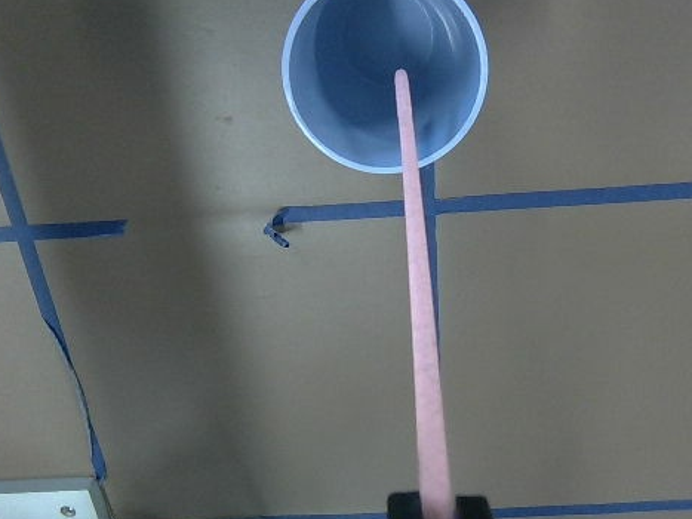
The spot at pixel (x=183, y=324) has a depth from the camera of 45 cm.
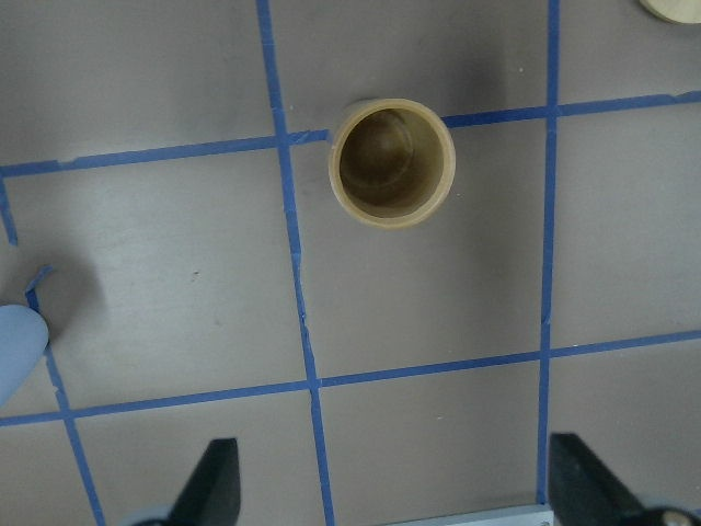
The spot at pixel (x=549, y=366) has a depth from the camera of 53 cm.
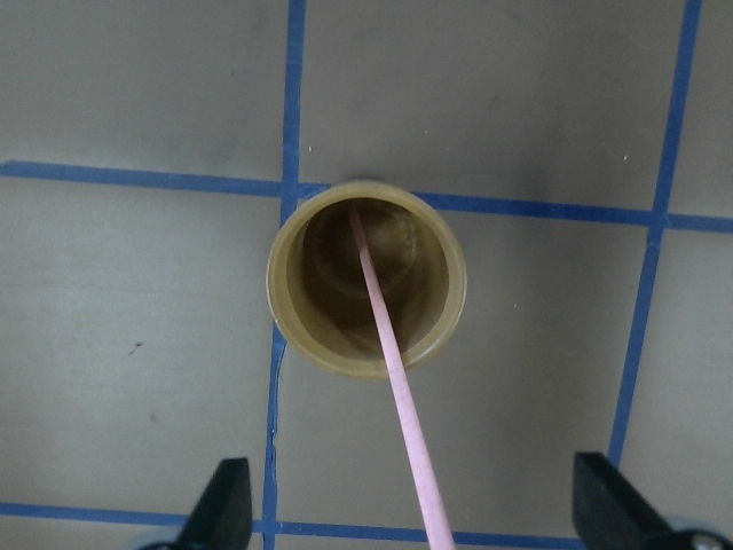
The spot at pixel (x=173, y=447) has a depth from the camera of 36 cm.
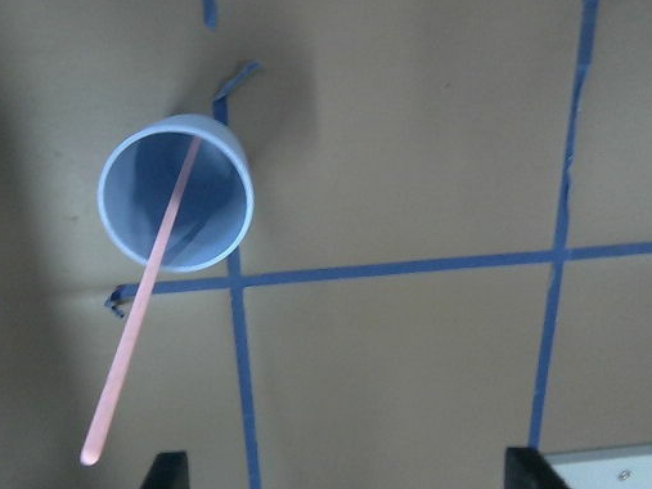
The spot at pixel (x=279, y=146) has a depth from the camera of 41 cm.
